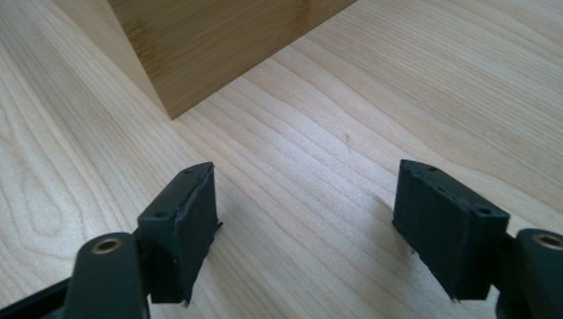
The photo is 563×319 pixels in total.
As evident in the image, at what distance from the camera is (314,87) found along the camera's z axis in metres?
0.137

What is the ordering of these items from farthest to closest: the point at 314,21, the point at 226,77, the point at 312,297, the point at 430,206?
the point at 314,21 → the point at 226,77 → the point at 312,297 → the point at 430,206

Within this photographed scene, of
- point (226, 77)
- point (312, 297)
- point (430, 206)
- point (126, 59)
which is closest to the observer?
point (430, 206)

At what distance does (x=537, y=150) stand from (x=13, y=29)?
26.9 cm

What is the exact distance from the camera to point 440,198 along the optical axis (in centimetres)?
6.8

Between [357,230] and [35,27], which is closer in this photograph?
[357,230]

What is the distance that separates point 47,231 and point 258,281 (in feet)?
0.257

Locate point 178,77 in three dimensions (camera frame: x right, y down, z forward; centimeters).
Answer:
(-4.1, -3.3, 11.6)

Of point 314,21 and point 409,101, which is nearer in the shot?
point 409,101

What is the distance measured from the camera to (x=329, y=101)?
0.435 ft

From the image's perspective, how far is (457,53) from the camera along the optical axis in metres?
0.148

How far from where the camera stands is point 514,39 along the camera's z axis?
0.504 ft

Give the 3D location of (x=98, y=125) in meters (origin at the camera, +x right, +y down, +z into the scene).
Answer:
(-0.081, -0.015, 0.127)

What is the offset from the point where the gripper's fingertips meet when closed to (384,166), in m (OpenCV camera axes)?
(0.032, -0.004, 0.003)

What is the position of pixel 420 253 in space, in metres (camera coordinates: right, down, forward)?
(0.037, 0.025, 0.076)

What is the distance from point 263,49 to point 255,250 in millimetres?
95

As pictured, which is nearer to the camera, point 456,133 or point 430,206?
point 430,206

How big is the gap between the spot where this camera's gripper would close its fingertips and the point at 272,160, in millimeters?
14

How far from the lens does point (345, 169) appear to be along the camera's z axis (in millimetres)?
115

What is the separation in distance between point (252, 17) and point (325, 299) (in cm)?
11.4

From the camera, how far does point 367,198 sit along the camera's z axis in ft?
0.355

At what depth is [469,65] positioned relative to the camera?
0.144m

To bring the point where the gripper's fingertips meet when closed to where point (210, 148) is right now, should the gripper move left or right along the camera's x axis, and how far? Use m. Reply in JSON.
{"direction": "left", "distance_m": 0.038}

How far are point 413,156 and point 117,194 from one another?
118 mm

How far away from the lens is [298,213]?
10.6cm

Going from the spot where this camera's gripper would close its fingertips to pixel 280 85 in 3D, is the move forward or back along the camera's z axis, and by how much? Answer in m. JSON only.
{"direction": "forward", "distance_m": 0.026}
